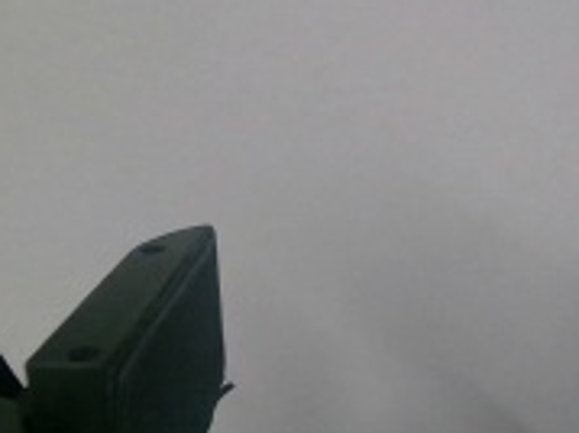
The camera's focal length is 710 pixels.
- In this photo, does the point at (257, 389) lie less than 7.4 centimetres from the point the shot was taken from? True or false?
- false
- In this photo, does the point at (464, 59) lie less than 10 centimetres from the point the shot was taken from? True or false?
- false
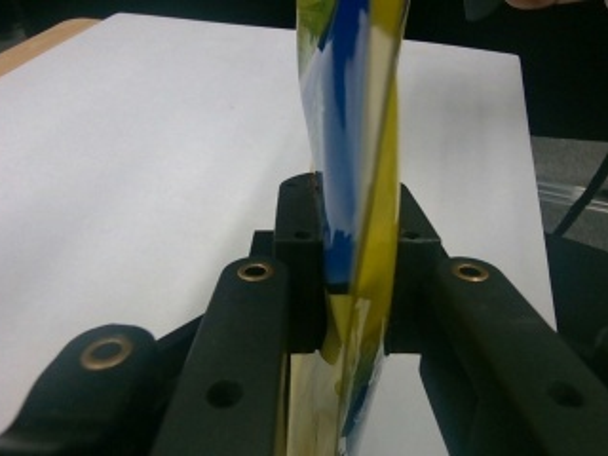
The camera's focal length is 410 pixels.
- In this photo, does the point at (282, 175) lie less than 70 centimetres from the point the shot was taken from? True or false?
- true
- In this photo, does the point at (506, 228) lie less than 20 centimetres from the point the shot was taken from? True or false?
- false
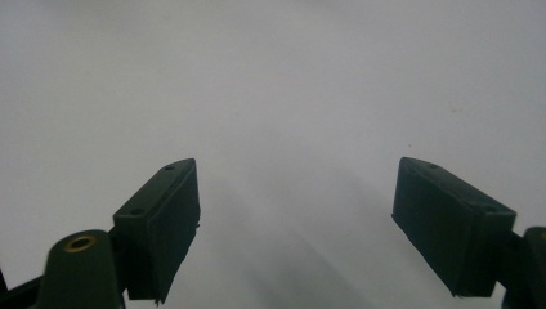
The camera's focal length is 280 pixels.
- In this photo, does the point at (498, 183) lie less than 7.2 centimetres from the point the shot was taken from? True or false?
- false
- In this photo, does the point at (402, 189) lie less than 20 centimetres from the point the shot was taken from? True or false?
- true
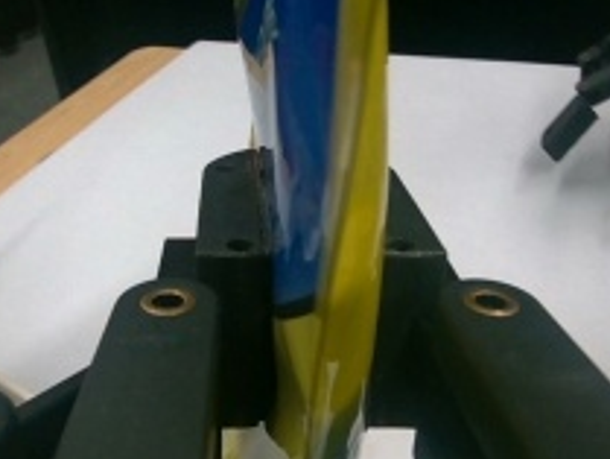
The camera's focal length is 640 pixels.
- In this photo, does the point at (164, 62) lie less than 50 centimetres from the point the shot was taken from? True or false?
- false
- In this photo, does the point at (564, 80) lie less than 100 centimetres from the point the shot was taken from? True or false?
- true
